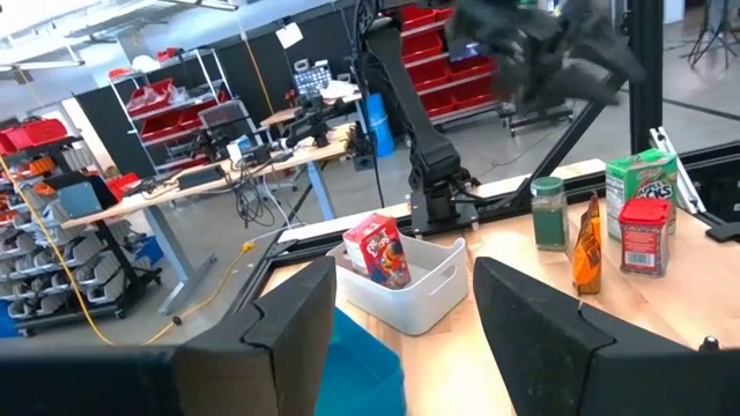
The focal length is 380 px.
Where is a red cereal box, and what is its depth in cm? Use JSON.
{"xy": [374, 237], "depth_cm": 53.3}
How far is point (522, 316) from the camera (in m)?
0.078
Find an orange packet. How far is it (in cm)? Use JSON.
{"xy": [586, 252], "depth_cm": 44.8}
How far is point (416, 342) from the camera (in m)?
0.481
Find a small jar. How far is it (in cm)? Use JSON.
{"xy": [548, 186], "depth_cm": 53.8}
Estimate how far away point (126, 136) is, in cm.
457.4
